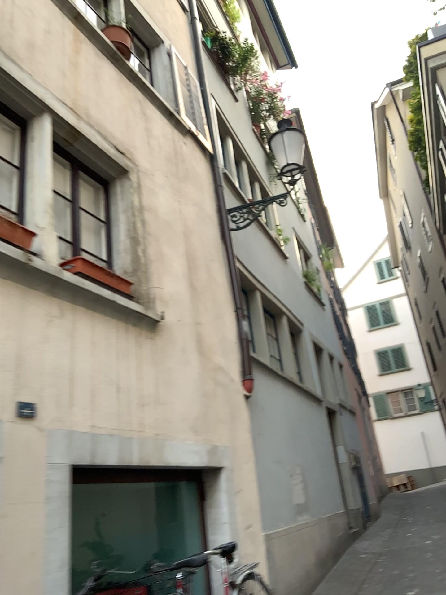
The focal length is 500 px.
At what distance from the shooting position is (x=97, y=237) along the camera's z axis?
13.2 feet

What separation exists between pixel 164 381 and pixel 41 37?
9.04ft

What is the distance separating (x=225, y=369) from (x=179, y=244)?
129 cm

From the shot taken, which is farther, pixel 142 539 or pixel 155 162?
pixel 155 162

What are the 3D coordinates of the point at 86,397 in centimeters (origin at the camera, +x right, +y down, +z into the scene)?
(-84, 62, 303)

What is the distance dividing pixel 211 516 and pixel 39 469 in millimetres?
1983

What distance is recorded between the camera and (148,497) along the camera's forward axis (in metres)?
4.27

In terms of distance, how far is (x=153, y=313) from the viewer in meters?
3.87

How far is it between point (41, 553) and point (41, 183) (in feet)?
7.24

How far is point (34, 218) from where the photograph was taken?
320cm

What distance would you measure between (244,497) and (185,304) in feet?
5.76

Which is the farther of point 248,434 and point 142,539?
point 248,434

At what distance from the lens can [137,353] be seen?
3617mm

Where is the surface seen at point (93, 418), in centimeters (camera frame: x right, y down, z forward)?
(-80, 75, 305)

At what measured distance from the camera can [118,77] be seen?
4738 mm

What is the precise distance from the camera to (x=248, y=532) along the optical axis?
4219 millimetres

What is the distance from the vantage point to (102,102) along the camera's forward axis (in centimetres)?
428

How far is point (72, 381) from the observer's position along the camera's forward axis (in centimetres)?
296

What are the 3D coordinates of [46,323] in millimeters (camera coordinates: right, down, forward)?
(-1031, 158, 2895)

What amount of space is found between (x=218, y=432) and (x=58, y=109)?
2892mm
